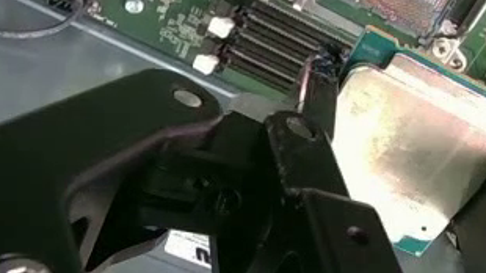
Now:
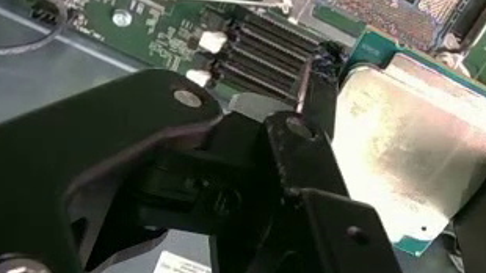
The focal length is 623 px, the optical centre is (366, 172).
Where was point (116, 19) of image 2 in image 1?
[129, 6]
